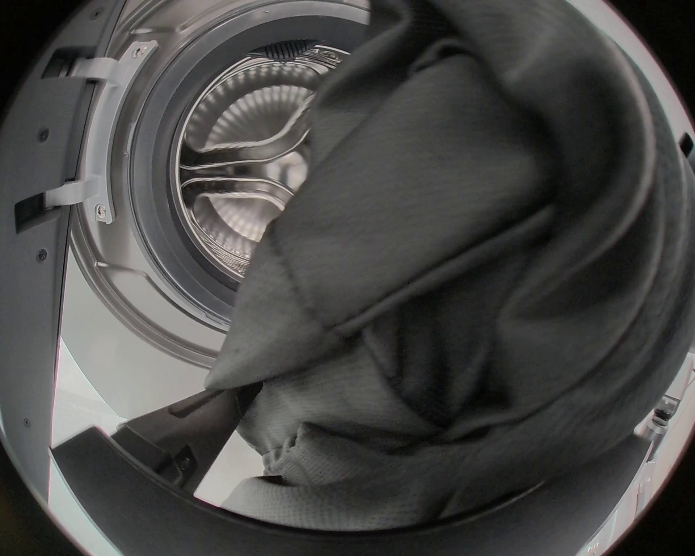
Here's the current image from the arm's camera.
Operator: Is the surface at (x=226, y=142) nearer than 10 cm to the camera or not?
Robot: nope
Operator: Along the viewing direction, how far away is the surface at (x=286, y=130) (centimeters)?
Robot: 30 cm
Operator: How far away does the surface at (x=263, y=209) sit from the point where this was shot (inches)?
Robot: 15 in
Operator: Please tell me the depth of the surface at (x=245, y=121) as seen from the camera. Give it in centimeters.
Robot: 27 cm
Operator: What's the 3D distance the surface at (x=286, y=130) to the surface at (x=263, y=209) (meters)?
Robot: 0.17 m
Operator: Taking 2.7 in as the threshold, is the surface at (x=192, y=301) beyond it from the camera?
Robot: yep
